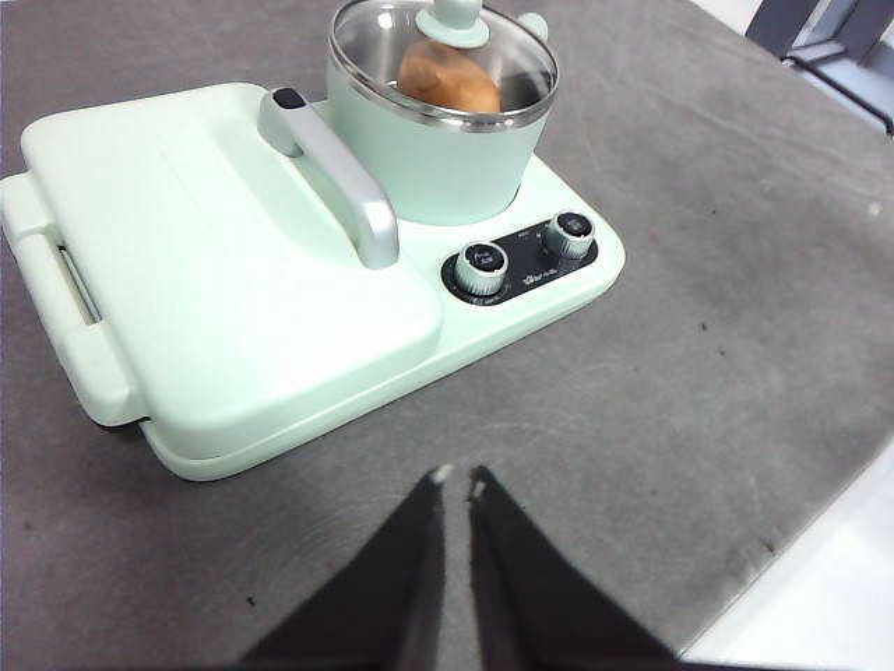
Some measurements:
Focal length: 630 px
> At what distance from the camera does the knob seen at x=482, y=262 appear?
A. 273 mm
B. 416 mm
B
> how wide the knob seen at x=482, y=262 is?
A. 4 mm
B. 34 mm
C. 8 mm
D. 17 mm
B
